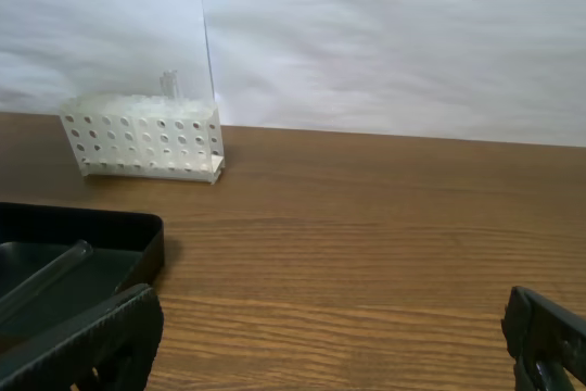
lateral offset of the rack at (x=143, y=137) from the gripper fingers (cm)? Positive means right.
-24.0
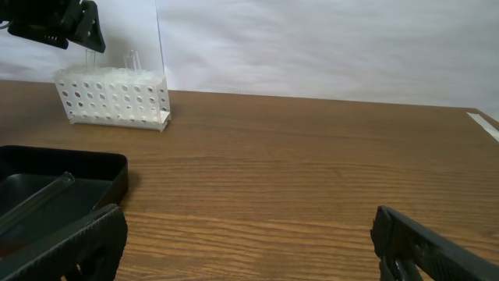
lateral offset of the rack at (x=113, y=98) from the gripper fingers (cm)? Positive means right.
-24.0
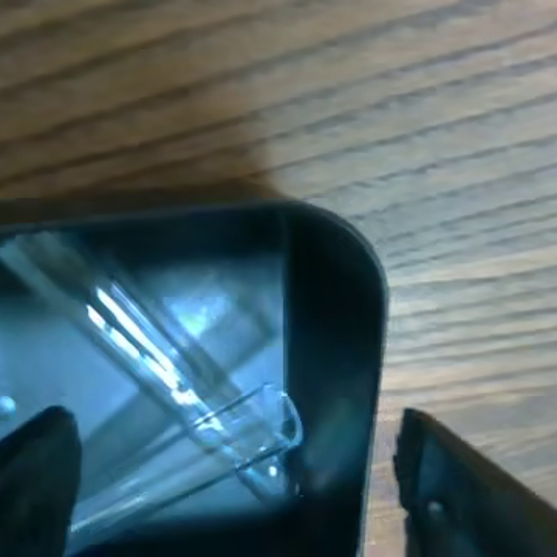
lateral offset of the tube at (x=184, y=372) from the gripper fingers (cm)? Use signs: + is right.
-1.5
